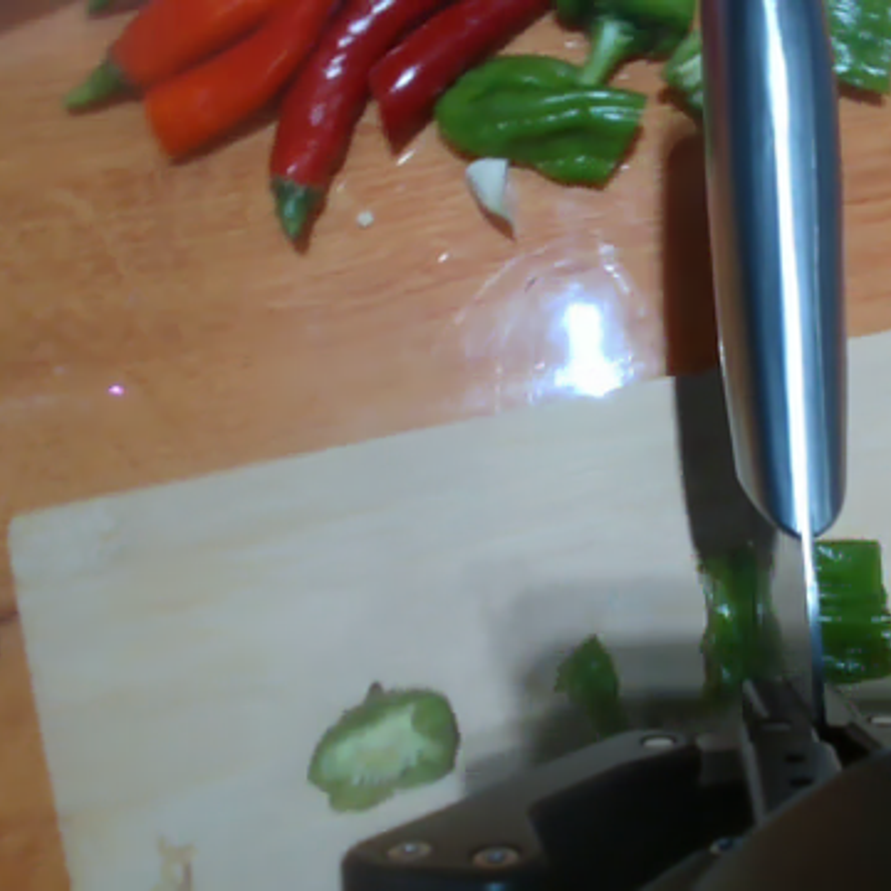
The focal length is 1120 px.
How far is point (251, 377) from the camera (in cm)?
30.5
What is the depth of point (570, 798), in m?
0.122
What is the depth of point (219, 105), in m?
0.295
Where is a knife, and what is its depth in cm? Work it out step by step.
Position in the image: (773, 186)
Opposite edges: (723, 363), (844, 357)
Span in the image = √((844 − 723)² + (363 − 357)²) = 121 px
True span ≈ 2.1 cm
Distance = focal length × true span ÷ span in the image = 1120 × 2.1 ÷ 121 = 19.4 cm
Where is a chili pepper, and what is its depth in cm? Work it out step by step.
Position in the image: (520, 112)
Opposite edges: (451, 89), (629, 142)
Span in the image = √((629 − 451)² + (142 − 89)²) = 186 px
True span ≈ 5.0 cm
Distance = focal length × true span ÷ span in the image = 1120 × 5.0 ÷ 186 = 30.1 cm
